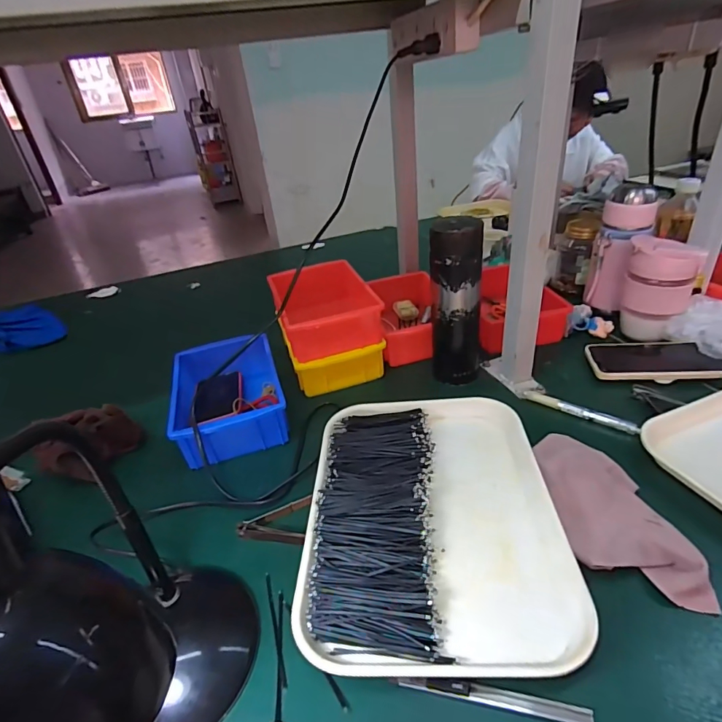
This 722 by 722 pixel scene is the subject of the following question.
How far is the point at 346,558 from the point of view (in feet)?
1.266

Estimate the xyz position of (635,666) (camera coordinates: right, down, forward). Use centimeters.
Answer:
(18.8, 21.0, 29.9)

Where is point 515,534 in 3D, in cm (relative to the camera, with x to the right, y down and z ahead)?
(14.1, 15.8, 39.7)

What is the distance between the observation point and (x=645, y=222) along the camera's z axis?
0.650m

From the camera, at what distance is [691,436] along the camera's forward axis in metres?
0.467

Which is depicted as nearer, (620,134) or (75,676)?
(75,676)

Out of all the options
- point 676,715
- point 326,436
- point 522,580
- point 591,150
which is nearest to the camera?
point 676,715

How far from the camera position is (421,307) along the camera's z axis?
2.612ft

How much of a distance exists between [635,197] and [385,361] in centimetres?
43.9

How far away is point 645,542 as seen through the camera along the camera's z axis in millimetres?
367

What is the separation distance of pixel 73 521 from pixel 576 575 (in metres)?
0.468

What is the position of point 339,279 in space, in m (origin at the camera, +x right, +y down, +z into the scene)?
(-0.036, -0.137, 0.733)

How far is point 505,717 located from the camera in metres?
0.292

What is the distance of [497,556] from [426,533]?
0.066 meters

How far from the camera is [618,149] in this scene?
1455 mm

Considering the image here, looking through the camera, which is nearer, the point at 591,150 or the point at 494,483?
the point at 494,483

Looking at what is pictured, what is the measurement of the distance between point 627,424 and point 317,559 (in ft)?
1.219

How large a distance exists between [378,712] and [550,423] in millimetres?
344

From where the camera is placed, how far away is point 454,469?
0.473 metres

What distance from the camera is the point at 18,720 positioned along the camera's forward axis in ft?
0.486

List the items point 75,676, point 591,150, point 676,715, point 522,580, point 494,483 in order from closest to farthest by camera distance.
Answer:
1. point 75,676
2. point 676,715
3. point 522,580
4. point 494,483
5. point 591,150

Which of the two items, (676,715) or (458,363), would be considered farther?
(458,363)

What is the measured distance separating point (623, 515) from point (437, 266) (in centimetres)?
32.2
